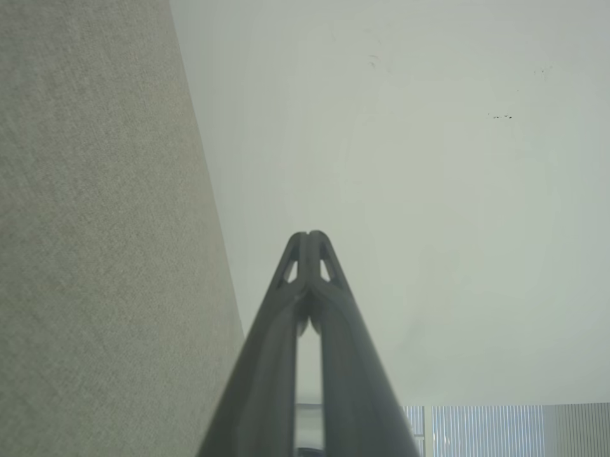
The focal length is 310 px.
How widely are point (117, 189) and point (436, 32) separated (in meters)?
0.43

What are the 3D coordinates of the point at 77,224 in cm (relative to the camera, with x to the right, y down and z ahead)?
(-12.5, -0.2, 17.5)

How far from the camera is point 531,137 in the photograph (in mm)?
450

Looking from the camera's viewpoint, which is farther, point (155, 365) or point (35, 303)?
point (155, 365)

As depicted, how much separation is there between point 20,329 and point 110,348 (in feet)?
0.22

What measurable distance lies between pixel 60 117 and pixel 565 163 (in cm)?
62.3

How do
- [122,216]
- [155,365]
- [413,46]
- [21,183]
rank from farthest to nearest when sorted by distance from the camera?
[413,46], [155,365], [122,216], [21,183]

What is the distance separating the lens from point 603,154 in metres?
0.45

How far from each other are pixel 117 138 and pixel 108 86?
3.2 centimetres

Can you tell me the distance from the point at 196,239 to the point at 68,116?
17.4cm

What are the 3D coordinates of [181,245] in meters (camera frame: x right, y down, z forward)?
(-0.113, 0.016, 0.293)

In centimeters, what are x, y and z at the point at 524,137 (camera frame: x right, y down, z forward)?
(33.7, -14.0, 45.2)

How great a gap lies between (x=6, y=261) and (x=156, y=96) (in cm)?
16.1

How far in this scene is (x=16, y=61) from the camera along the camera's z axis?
0.445ft

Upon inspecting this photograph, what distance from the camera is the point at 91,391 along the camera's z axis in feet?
0.62

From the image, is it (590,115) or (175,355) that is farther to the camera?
(590,115)

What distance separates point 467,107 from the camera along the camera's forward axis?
43.1 centimetres

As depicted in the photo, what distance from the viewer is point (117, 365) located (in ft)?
0.69

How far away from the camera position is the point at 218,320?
0.40 meters

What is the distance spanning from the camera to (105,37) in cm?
18.9

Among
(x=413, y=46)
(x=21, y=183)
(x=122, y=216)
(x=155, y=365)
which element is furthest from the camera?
(x=413, y=46)

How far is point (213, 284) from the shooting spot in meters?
0.37

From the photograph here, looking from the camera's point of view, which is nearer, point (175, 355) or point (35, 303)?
point (35, 303)
